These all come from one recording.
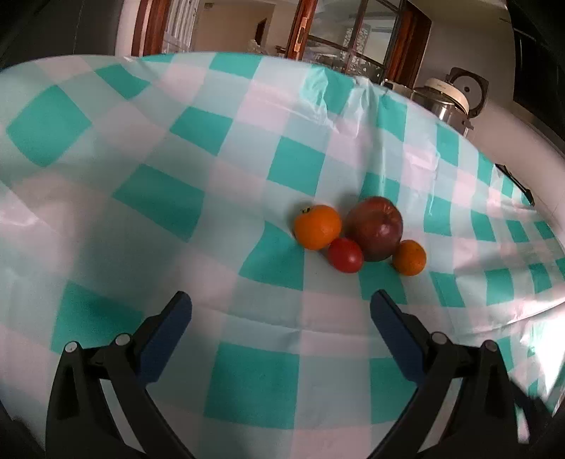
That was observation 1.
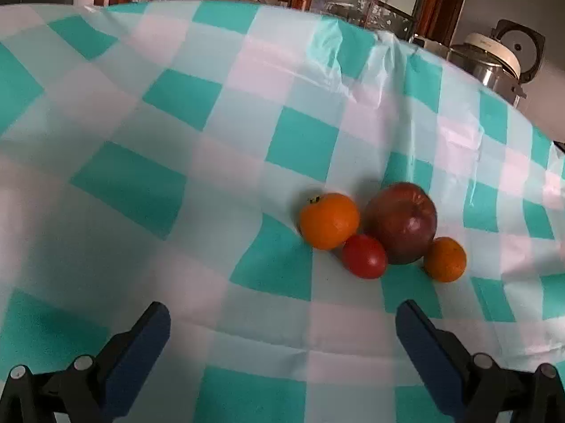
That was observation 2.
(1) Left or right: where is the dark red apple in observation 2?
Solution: right
